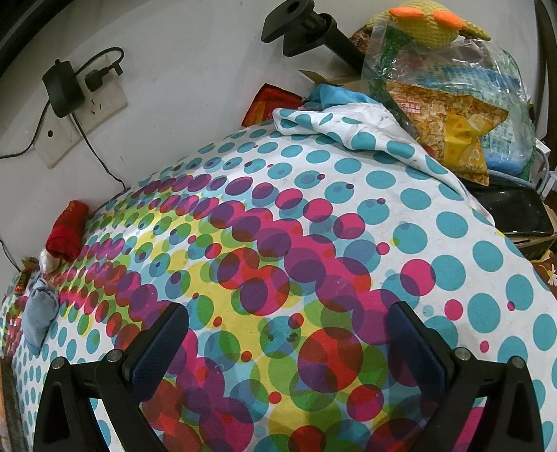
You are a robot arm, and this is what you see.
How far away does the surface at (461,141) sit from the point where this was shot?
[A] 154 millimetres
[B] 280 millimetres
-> A
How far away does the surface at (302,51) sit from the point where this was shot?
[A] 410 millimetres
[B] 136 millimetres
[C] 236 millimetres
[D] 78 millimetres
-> C
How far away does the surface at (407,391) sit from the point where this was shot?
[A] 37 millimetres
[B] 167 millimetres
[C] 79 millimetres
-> C
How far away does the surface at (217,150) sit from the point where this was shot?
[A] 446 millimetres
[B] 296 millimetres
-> B
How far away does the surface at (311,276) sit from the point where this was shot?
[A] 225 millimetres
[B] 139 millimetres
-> B
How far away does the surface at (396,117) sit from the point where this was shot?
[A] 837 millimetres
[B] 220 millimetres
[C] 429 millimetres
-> B
